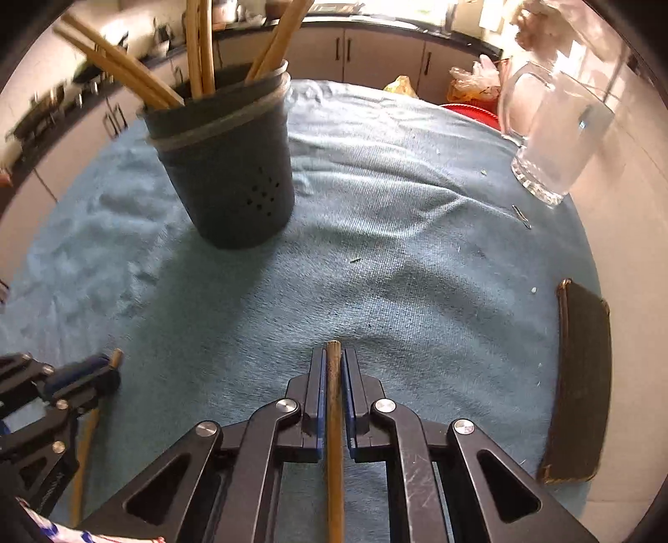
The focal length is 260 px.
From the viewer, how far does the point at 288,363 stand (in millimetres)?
131

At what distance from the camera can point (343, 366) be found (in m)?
0.11

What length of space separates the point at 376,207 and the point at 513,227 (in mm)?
127

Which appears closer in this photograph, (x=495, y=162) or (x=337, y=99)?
(x=495, y=162)

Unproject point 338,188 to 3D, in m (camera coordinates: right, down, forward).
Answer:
(0.007, -0.077, 0.187)

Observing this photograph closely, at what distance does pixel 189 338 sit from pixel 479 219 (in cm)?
22.7

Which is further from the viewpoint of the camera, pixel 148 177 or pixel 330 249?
pixel 148 177

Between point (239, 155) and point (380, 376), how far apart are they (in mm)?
132

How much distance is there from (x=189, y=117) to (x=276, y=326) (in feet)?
0.38

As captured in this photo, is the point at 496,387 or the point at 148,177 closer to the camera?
the point at 496,387

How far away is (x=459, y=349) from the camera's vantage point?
5.26 inches

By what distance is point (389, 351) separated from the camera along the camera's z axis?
13.4cm

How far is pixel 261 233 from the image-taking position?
156mm

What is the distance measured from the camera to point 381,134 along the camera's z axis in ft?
0.75

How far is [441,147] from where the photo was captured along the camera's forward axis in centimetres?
22.5

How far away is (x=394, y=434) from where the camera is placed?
0.224 feet

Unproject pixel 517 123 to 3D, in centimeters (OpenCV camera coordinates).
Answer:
(22.6, -19.8, 19.6)

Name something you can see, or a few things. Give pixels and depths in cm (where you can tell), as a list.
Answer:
- dark utensil holder [228, 167]: 10.8 cm
- clear glass mug [555, 138]
